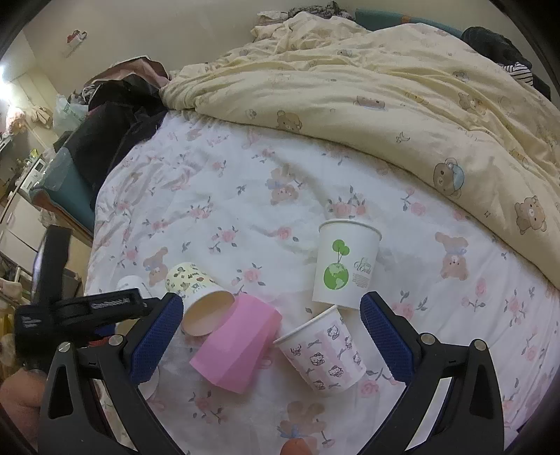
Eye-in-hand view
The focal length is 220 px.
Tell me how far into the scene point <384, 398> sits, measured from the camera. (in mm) 150 mm.
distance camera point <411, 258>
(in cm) 21.4 cm.
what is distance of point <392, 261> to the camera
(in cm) 22.1 cm.
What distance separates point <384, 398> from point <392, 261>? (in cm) 15.7 cm.
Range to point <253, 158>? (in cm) 39.0 cm.
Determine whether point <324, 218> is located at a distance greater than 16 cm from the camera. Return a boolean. True
